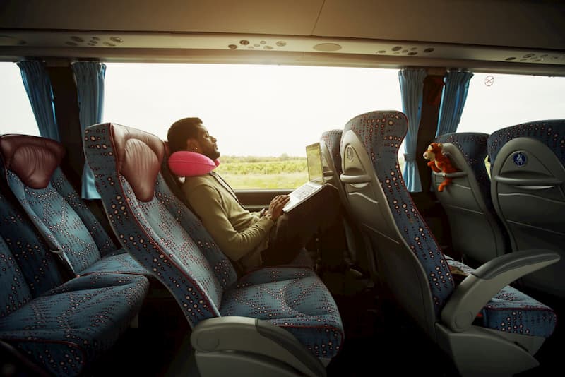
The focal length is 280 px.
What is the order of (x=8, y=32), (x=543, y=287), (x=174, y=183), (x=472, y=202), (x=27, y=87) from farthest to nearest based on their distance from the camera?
1. (x=27, y=87)
2. (x=8, y=32)
3. (x=472, y=202)
4. (x=543, y=287)
5. (x=174, y=183)

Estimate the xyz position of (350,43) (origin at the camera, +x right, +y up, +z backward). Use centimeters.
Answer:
(69, 147, -281)

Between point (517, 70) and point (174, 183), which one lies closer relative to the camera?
point (174, 183)

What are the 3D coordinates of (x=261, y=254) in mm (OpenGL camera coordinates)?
(-126, -398, -1677)

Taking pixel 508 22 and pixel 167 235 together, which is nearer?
pixel 167 235

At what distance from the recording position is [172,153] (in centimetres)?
152

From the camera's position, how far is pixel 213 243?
1.38 metres

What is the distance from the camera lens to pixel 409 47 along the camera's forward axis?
291 cm

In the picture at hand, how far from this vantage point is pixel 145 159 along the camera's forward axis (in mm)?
1130

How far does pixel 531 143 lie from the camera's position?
1.53 m

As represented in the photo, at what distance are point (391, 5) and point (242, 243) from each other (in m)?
2.31

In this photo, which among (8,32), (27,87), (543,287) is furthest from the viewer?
(27,87)

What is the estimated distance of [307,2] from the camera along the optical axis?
7.41 feet

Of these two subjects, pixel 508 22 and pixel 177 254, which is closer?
pixel 177 254

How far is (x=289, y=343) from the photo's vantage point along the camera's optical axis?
0.92 meters

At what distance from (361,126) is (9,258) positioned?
6.14ft

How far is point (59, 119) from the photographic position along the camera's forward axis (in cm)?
308

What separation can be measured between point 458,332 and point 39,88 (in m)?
4.10

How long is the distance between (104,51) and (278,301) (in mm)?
3124

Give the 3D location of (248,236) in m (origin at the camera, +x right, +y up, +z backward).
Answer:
(-0.18, -0.25, -1.45)

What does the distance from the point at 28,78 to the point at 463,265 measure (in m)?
4.26

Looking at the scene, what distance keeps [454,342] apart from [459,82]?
131 inches

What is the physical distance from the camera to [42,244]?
168 cm
